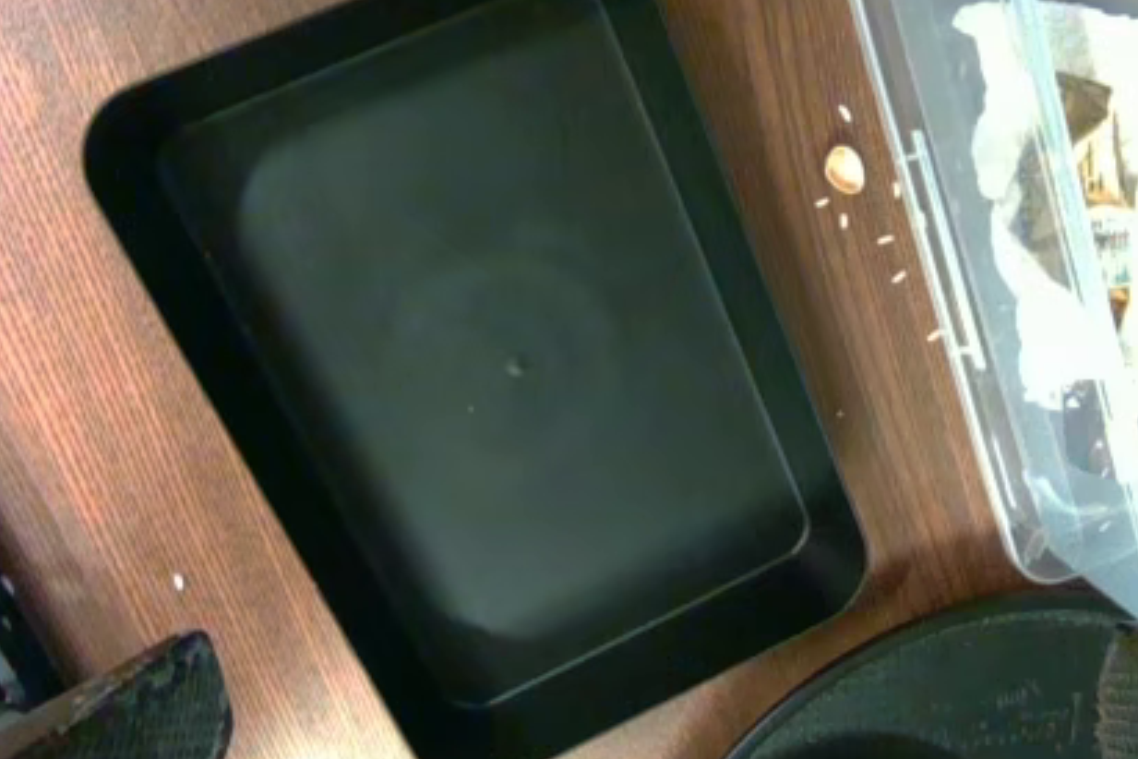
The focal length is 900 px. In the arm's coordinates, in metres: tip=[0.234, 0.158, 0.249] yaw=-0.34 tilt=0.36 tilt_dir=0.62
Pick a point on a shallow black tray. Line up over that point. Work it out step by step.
Shallow black tray: pixel (411, 192)
Spot straight below the gripper: (524, 341)
Error right in the image ≈ -0.040 m
Error up in the image ≈ 0.056 m
Image right, in the arm's axes = (cos(yaw), sin(yaw)) = (cos(-0.34), sin(-0.34)) = (0.943, -0.333)
Image up, in the arm's axes = (-sin(yaw), cos(yaw)) = (0.333, 0.943)
Move = error right × image right + error up × image up = -0.040 × (0.943, -0.333) + 0.056 × (0.333, 0.943) = (-0.019, 0.066) m
Target = tip + move = (0.234, 0.158) + (-0.019, 0.066) = (0.215, 0.224) m
Distance to move = √((-0.019)² + 0.066²) = 0.069 m
Lined up before moving (within 0.02 m)? 0.069 ≥ 0.02, so no
